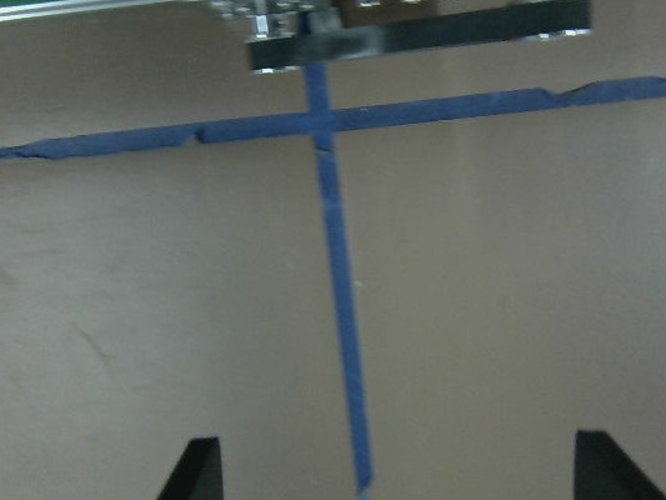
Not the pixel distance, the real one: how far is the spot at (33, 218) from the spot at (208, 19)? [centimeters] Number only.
12.7

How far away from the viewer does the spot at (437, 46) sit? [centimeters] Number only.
20.5

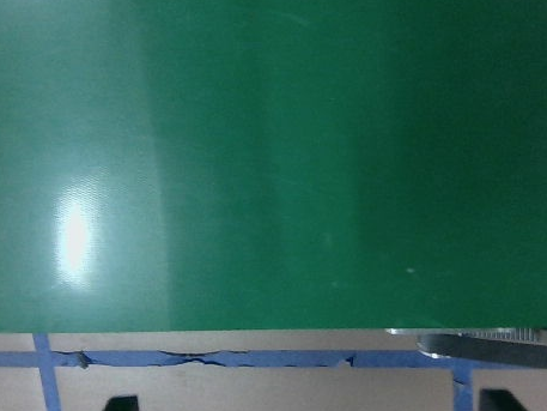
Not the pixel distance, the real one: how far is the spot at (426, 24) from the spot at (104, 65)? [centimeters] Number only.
12.2

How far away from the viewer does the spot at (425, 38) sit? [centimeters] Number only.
19.5

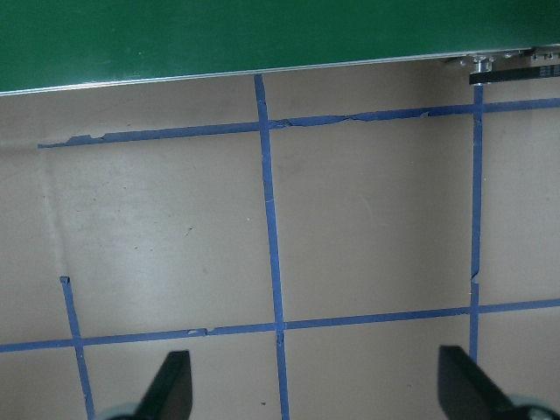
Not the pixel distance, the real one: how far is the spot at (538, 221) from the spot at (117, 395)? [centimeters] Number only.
55.4

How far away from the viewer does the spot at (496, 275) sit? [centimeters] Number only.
48.6

